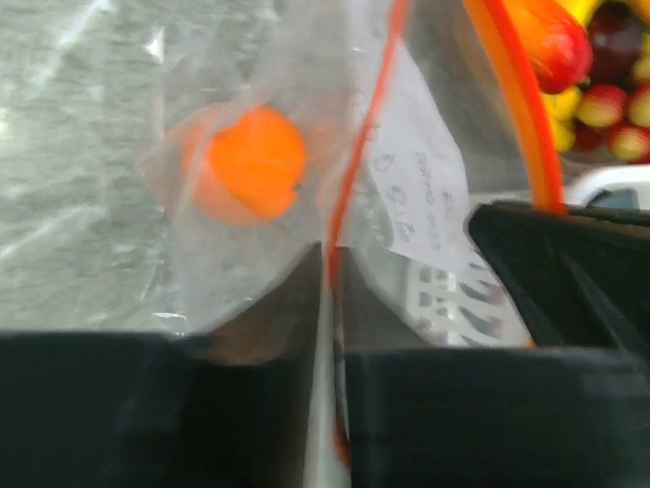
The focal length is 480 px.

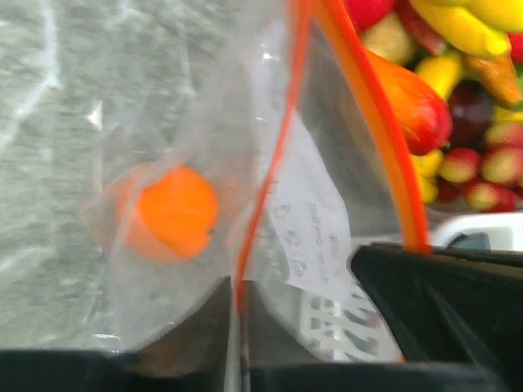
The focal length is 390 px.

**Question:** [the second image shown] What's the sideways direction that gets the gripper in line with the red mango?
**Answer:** right

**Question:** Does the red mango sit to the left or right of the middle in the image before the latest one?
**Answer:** right

